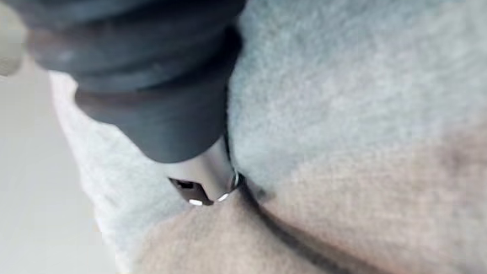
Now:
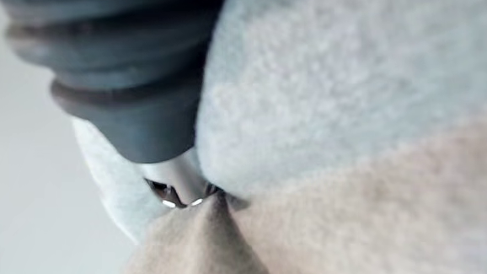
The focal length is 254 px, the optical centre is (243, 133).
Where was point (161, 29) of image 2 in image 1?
moved
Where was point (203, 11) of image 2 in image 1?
moved
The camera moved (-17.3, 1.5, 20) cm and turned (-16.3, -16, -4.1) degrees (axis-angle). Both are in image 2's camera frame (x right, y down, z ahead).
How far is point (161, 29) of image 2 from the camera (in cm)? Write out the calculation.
Same point in image 1: it moved, so can't triangulate
Depth by eye ≈ 6.3 cm
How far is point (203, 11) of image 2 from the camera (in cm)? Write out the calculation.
Same point in image 1: it moved, so can't triangulate
Depth by eye ≈ 6.5 cm
